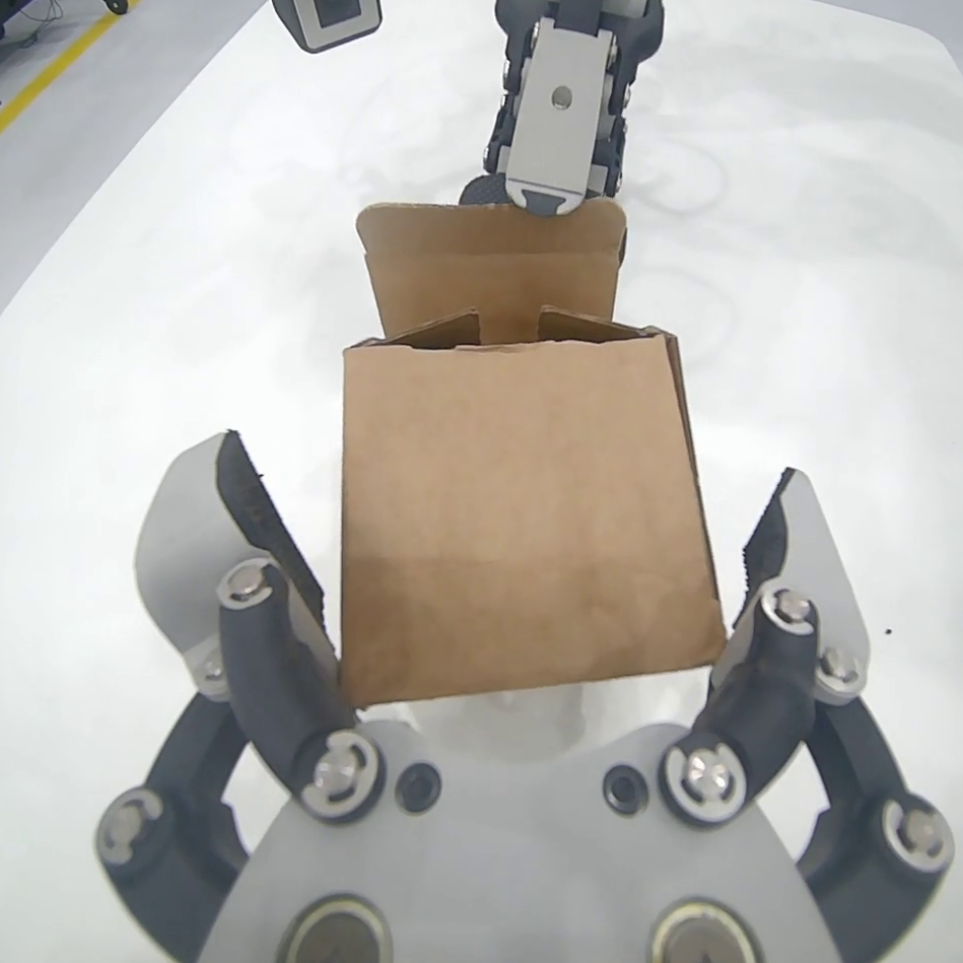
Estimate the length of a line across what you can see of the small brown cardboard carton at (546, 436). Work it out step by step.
Actual size ≈ 8.5 cm
Endpoints: (343, 459), (687, 421)
Size in pixels = sqrt((687 - 343)^2 + (459 - 421)^2) = 346 px
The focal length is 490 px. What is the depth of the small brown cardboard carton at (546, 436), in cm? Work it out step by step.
Depth = focal length * actual size / size in pixels = 490 * 8.5 / 346 = 12.0 cm
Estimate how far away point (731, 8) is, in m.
0.406
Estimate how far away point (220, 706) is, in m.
0.077
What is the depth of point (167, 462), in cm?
19.7
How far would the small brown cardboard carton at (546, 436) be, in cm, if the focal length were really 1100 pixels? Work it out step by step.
Depth = focal length * actual size / size in pixels = 1100 * 8.5 / 346 = 27.0 cm
